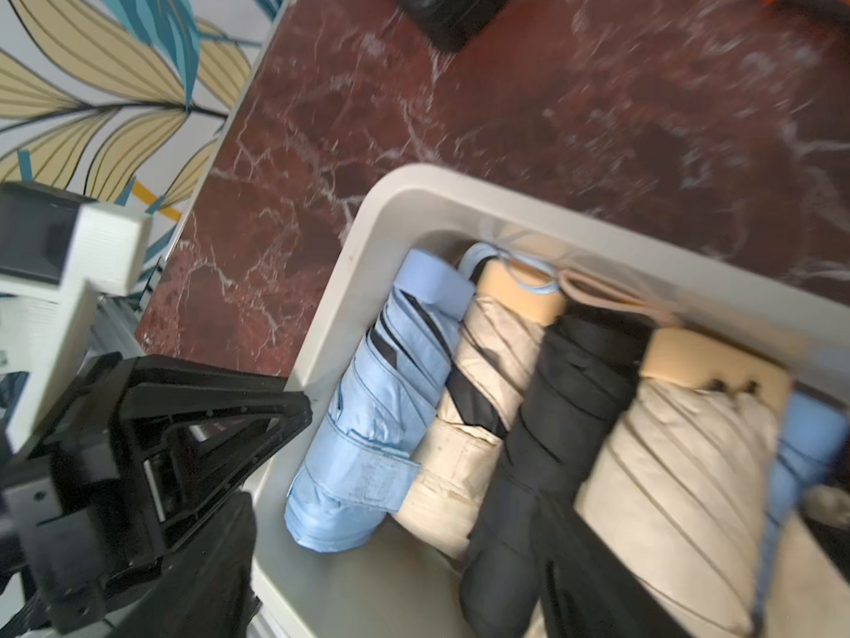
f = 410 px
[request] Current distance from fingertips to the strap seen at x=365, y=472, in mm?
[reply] 125mm
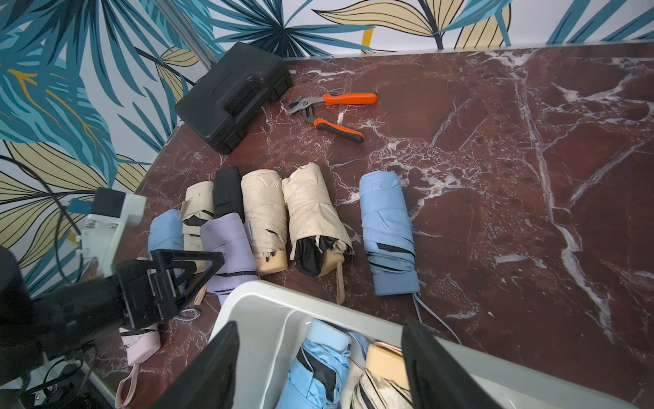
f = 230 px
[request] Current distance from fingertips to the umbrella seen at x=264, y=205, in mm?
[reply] 295mm
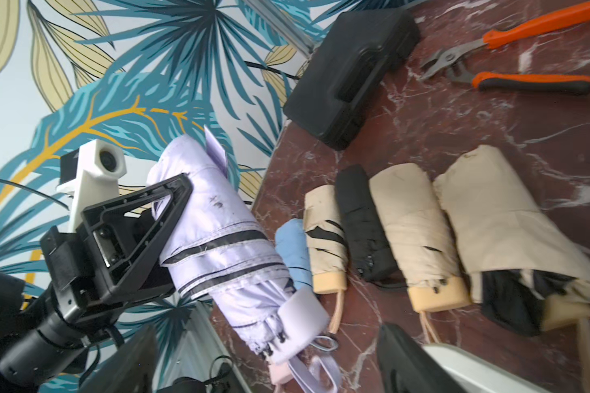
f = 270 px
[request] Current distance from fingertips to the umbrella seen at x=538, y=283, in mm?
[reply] 242mm
